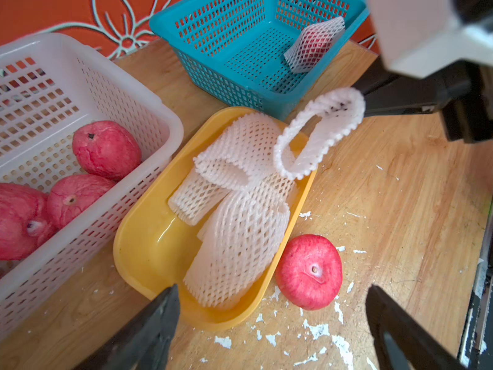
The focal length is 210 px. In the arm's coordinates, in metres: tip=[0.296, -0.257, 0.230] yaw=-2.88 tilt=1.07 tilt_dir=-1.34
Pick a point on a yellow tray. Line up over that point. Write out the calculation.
Yellow tray: at (153, 243)
Going straight down, the gripper lands at: (261, 319)
Gap right in the picture: about -0.148 m
Gap up in the picture: about 0.078 m
Picture right, in the arm's axes = (cos(yaw), sin(yaw)) = (cos(-2.88), sin(-2.88)) = (-0.966, -0.259)
Picture up, in the arm's axes = (-sin(yaw), cos(yaw)) = (0.259, -0.966)
Move = gap right * picture right + gap up * picture up = -0.148 * (-0.966, -0.259) + 0.078 * (0.259, -0.966) = (0.163, -0.037) m
Target = tip + move = (0.296, -0.257) + (0.163, -0.037) = (0.459, -0.294) m
Distance to move = sqrt(0.163^2 + (-0.037)^2) = 0.167 m
Lined up to begin with (within 0.02 m)? 0.167 >= 0.02, so no
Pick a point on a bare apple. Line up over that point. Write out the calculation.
Bare apple: at (308, 272)
Going straight down, the gripper lands at: (261, 319)
Gap right in the picture: about 0.052 m
Gap up in the picture: about 0.041 m
Picture right, in the arm's axes = (cos(yaw), sin(yaw)) = (cos(-2.88), sin(-2.88)) = (-0.966, -0.259)
Picture up, in the arm's axes = (-sin(yaw), cos(yaw)) = (0.259, -0.966)
Move = gap right * picture right + gap up * picture up = 0.052 * (-0.966, -0.259) + 0.041 * (0.259, -0.966) = (-0.040, -0.053) m
Target = tip + move = (0.296, -0.257) + (-0.040, -0.053) = (0.256, -0.310) m
Distance to move = sqrt((-0.040)^2 + (-0.053)^2) = 0.066 m
Lined up to begin with (within 0.02 m)? 0.066 >= 0.02, so no
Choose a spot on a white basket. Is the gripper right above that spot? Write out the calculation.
White basket: at (165, 122)
Going straight down, the gripper lands at: (261, 319)
Gap right in the picture: about -0.127 m
Gap up in the picture: about 0.185 m
Picture right, in the arm's axes = (cos(yaw), sin(yaw)) = (cos(-2.88), sin(-2.88)) = (-0.966, -0.259)
Picture up, in the arm's axes = (-sin(yaw), cos(yaw)) = (0.259, -0.966)
Move = gap right * picture right + gap up * picture up = -0.127 * (-0.966, -0.259) + 0.185 * (0.259, -0.966) = (0.171, -0.146) m
Target = tip + move = (0.296, -0.257) + (0.171, -0.146) = (0.467, -0.403) m
Distance to move = sqrt(0.171^2 + (-0.146)^2) = 0.225 m
Lined up (within 0.02 m)? 0.225 >= 0.02, so no
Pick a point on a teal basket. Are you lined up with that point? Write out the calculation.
Teal basket: at (230, 86)
Going straight down, the gripper lands at: (261, 319)
Gap right in the picture: about -0.063 m
Gap up in the picture: about 0.293 m
Picture right, in the arm's axes = (cos(yaw), sin(yaw)) = (cos(-2.88), sin(-2.88)) = (-0.966, -0.259)
Picture up, in the arm's axes = (-sin(yaw), cos(yaw)) = (0.259, -0.966)
Move = gap right * picture right + gap up * picture up = -0.063 * (-0.966, -0.259) + 0.293 * (0.259, -0.966) = (0.137, -0.267) m
Target = tip + move = (0.296, -0.257) + (0.137, -0.267) = (0.433, -0.524) m
Distance to move = sqrt(0.137^2 + (-0.267)^2) = 0.300 m
Lined up (within 0.02 m)? 0.300 >= 0.02, so no
